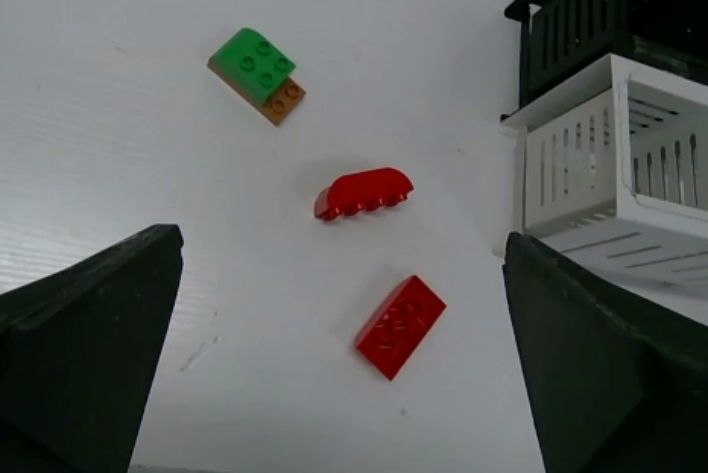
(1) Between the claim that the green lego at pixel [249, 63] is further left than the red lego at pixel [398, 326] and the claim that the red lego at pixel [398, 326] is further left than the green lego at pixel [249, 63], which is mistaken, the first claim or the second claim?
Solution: the second claim
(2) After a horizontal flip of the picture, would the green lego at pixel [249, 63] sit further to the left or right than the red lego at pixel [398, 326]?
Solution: right
